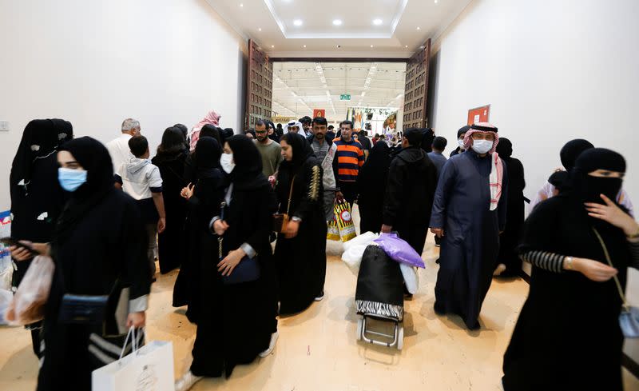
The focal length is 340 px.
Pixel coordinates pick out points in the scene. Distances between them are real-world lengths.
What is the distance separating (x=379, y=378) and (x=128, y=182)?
2.62 metres

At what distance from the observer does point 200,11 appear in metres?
6.71

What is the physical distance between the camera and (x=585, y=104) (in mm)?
3166

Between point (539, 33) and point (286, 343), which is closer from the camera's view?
point (286, 343)

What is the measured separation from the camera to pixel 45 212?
6.16 ft

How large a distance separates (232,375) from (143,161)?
77.1 inches

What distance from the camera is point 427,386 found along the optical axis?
6.86ft

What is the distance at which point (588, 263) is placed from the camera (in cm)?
137

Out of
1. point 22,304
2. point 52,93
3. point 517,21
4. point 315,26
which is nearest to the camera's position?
point 22,304

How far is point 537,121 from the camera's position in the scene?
3963 mm

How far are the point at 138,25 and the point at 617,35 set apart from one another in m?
5.56

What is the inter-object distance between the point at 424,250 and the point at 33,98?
4884 mm

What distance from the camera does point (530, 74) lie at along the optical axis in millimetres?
4180

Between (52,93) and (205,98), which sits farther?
(205,98)

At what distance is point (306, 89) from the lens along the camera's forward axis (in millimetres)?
18500

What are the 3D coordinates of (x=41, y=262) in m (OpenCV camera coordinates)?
(-1.08, 0.26, 1.33)

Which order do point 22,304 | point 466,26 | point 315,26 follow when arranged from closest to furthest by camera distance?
1. point 22,304
2. point 466,26
3. point 315,26

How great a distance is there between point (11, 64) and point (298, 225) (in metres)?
3.17

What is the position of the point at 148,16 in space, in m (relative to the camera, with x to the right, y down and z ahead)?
(-2.54, -2.66, 5.09)

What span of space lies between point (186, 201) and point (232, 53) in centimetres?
625

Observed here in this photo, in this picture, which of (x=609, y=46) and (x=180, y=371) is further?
(x=609, y=46)

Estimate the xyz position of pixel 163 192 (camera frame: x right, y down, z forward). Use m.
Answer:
(-1.59, -0.03, 3.48)

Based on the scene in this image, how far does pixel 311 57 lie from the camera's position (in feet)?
34.7
